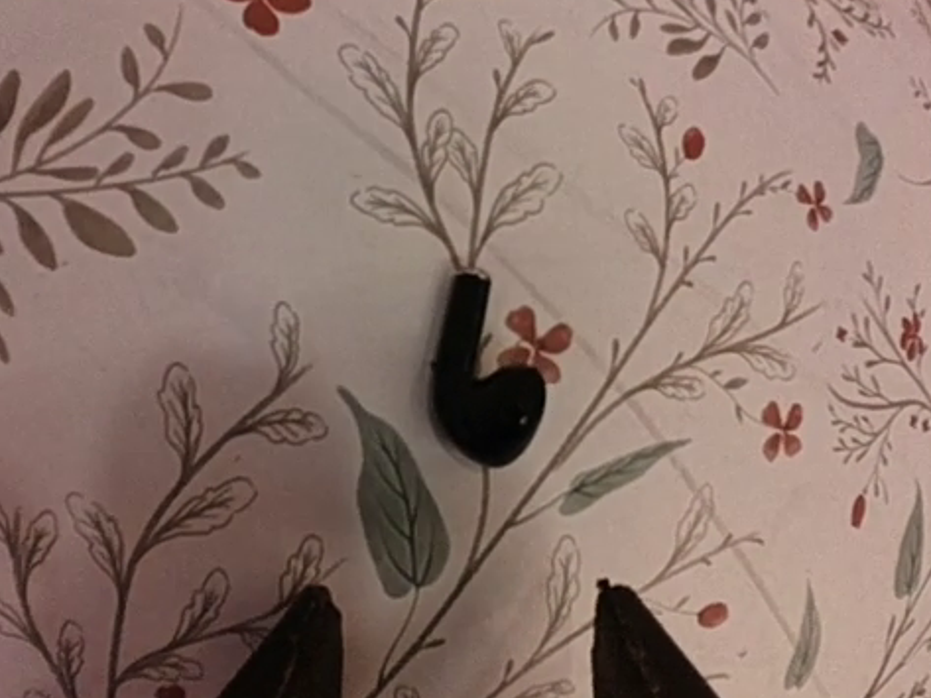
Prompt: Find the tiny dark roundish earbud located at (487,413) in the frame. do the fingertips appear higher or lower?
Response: lower

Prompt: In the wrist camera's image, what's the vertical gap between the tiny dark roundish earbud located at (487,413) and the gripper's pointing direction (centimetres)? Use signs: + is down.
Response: -2.6

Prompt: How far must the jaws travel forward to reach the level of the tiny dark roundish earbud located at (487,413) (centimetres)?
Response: 1.8

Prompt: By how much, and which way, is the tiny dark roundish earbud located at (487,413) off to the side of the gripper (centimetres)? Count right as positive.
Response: 0.3

